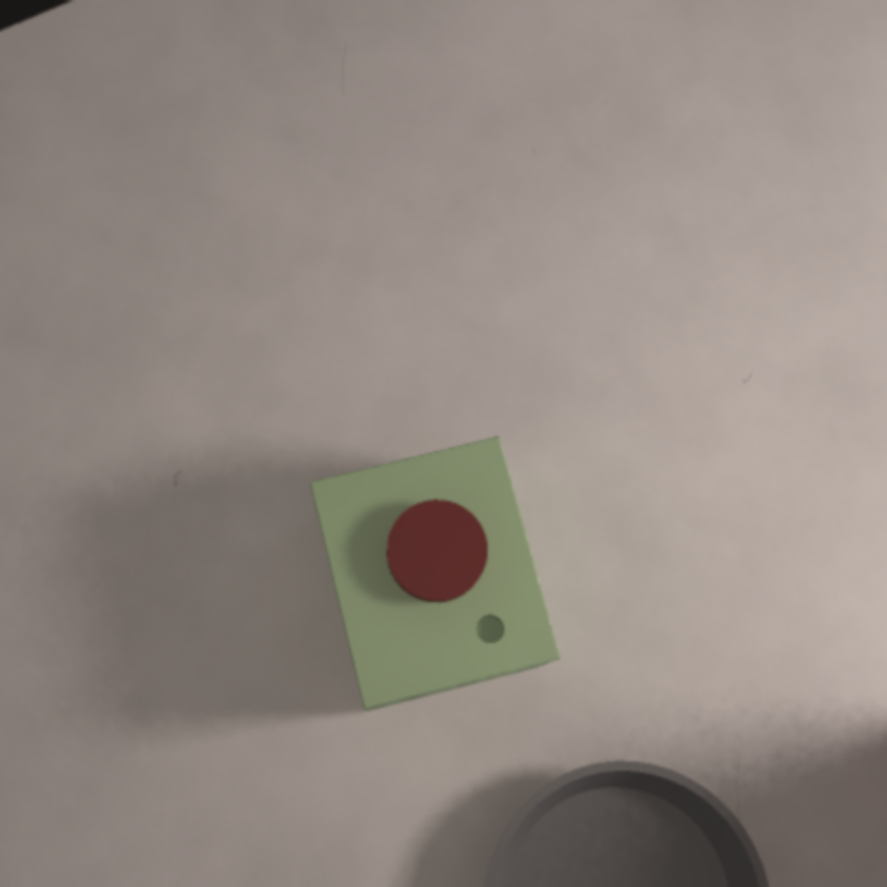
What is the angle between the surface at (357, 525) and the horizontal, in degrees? 0 deg.
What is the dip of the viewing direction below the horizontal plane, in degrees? 76 deg.
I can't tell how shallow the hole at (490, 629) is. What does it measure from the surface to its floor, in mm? 6 mm.
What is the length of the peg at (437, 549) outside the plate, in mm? 8 mm.
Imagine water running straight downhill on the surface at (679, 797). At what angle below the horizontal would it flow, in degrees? 67 deg.
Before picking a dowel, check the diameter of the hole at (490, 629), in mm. 9 mm.
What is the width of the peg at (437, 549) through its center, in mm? 33 mm.
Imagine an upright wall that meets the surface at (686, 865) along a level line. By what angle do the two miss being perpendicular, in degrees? 0 deg.
